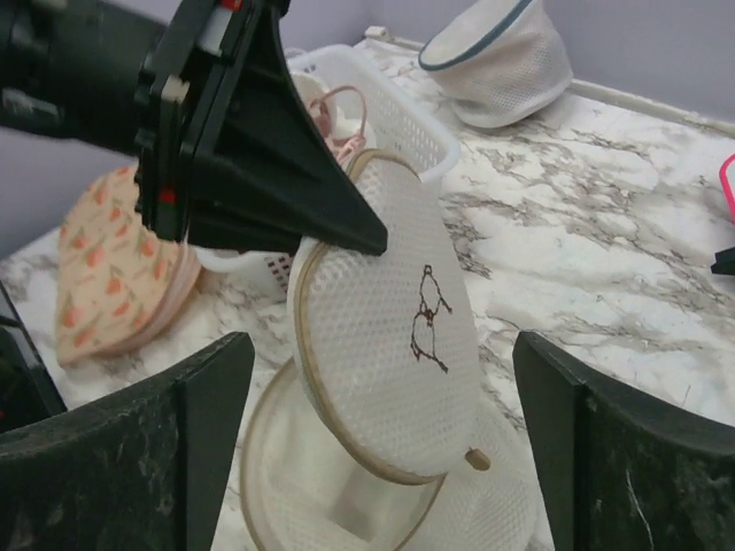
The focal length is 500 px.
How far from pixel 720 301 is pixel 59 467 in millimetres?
490

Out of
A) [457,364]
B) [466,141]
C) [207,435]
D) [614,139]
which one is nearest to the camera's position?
[207,435]

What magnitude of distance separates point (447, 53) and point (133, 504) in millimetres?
668

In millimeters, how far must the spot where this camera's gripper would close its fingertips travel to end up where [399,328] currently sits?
75

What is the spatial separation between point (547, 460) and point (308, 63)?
0.668 m

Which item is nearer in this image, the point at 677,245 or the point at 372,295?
the point at 372,295

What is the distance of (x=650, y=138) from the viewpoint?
0.571 metres

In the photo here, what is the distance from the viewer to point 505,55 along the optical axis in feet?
1.889

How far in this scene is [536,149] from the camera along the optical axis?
605 mm

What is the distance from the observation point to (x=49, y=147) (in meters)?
0.727

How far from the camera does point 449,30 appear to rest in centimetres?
67.8

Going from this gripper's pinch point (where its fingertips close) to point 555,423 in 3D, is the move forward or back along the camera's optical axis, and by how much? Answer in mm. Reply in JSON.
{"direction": "back", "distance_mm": 40}

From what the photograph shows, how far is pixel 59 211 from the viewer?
773mm

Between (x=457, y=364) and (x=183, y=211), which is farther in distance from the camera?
(x=457, y=364)

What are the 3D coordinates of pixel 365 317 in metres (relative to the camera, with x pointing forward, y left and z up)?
(0.209, 0.000, -0.018)

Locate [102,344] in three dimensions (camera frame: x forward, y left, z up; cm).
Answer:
(51.8, 26.5, -7.0)

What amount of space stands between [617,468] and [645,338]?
385 millimetres

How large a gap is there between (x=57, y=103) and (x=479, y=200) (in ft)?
1.484

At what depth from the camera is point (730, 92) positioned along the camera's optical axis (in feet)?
1.804

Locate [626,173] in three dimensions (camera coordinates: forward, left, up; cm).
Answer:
(54.0, -29.2, 11.5)

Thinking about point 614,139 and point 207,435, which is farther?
point 614,139

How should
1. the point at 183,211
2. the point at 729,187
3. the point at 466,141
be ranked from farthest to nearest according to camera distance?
the point at 466,141
the point at 729,187
the point at 183,211

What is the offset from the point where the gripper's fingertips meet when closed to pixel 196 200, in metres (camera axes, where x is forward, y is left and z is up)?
(0.049, 0.070, 0.049)

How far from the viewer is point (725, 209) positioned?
47.4cm

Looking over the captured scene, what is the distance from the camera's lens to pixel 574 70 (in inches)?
27.09

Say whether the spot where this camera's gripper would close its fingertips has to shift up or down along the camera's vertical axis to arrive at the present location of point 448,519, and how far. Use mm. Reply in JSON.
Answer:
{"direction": "down", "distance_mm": 134}

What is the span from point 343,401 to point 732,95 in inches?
24.53
